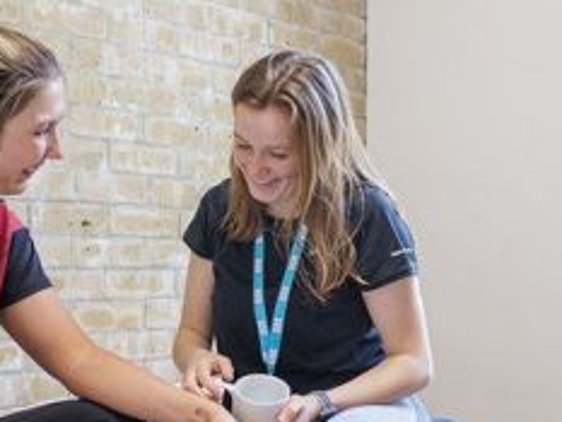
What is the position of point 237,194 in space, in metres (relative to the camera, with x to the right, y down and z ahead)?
(-0.09, -0.03, 2.26)

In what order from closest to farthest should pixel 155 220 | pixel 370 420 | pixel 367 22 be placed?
pixel 370 420, pixel 155 220, pixel 367 22

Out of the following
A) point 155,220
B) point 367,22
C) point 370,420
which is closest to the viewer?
point 370,420

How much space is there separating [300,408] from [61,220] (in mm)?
1048

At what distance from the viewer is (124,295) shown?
2.90 metres

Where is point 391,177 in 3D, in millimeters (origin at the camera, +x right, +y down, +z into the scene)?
(331, -101, 3598)

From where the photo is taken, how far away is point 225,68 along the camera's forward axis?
3227mm

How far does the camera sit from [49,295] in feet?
6.25

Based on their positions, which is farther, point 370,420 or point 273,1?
point 273,1

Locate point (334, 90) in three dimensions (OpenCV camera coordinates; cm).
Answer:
(9, -22, 215)

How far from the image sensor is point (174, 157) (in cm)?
306

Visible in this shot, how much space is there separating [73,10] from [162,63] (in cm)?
32

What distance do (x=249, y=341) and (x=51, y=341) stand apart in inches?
20.2

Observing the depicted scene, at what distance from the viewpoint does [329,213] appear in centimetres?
214

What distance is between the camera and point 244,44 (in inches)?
130

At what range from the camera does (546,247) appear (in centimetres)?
321

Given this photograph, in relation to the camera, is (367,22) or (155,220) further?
(367,22)

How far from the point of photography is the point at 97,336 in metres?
2.81

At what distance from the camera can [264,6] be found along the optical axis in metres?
3.37

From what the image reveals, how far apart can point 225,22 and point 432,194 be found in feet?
2.62

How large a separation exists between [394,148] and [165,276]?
924 millimetres

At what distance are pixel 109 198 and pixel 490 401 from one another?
4.10 ft
